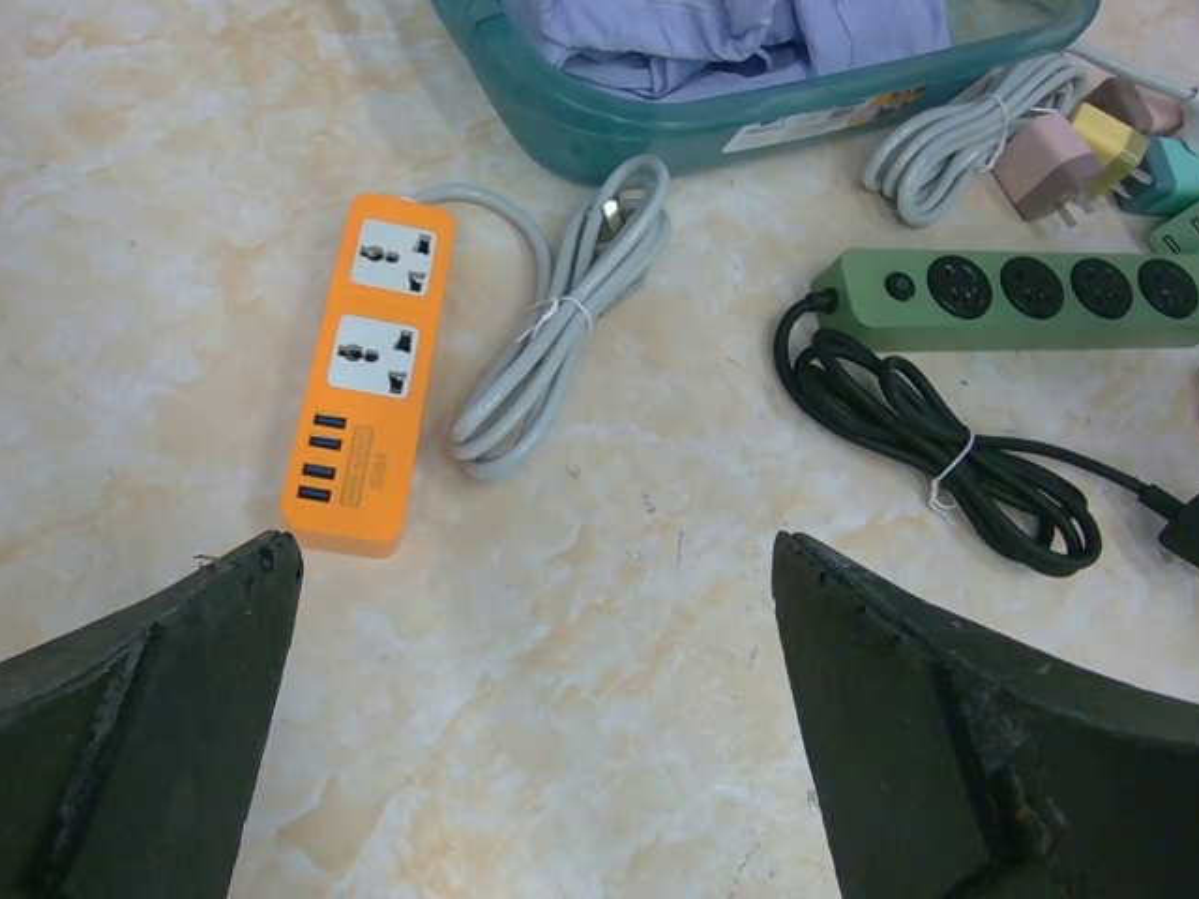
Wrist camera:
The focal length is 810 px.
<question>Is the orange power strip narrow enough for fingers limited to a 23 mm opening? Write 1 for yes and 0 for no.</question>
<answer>0</answer>
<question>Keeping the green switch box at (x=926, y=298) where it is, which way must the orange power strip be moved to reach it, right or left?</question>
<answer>right</answer>
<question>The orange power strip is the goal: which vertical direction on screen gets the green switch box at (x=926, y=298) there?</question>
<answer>down</answer>
